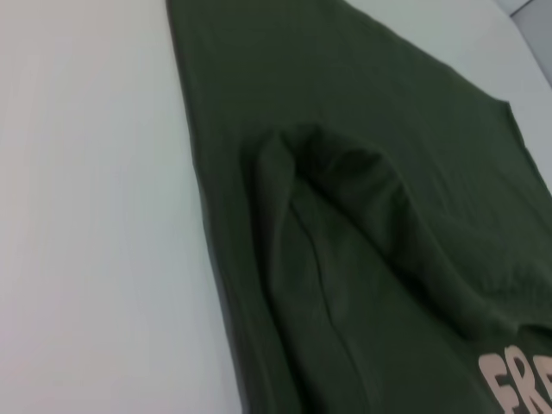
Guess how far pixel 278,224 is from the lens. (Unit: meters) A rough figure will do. 0.25 meters
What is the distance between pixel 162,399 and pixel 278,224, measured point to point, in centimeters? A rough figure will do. 10 centimeters
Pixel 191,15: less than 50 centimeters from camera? Yes
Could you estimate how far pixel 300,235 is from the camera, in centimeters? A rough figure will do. 26 centimeters
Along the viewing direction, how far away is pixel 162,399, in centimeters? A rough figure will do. 17 centimeters
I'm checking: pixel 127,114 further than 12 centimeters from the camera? Yes
